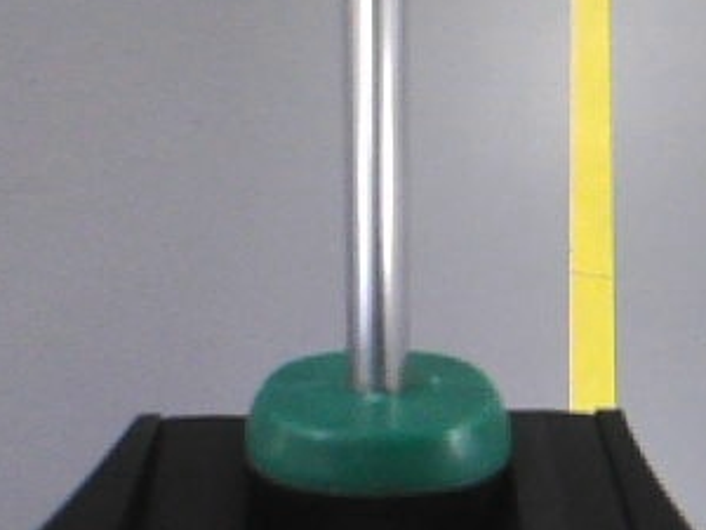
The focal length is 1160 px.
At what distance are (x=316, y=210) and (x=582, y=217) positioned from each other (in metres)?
0.326

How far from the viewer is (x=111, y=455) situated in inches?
4.31

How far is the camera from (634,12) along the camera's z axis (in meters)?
1.554

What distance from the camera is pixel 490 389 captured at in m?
0.110

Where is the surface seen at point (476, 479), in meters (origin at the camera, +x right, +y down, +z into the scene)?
(0.011, 0.019, 0.103)

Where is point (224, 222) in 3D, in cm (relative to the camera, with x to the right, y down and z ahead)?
(-14.4, -4.8, 131.1)

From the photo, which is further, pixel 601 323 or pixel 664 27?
pixel 664 27

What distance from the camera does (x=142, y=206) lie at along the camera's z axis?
130.0 cm

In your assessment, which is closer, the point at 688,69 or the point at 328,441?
the point at 328,441

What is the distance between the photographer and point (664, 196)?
56.75 inches

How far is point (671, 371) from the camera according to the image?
134.0 centimetres

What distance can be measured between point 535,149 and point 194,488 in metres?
1.356

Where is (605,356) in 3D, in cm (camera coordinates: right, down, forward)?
(28.9, 10.4, 133.0)

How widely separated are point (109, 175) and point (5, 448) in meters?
0.321

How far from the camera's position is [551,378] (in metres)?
1.304

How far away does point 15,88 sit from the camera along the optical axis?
133.2cm

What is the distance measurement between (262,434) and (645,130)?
1436 mm

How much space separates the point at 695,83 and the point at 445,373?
1501mm

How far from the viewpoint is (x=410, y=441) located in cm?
10.2

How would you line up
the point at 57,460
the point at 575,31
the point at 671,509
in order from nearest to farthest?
1. the point at 671,509
2. the point at 57,460
3. the point at 575,31

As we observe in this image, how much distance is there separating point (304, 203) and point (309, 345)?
0.172 m

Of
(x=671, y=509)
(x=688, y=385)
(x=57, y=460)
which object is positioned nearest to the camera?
(x=671, y=509)

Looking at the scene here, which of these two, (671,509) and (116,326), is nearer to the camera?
(671,509)
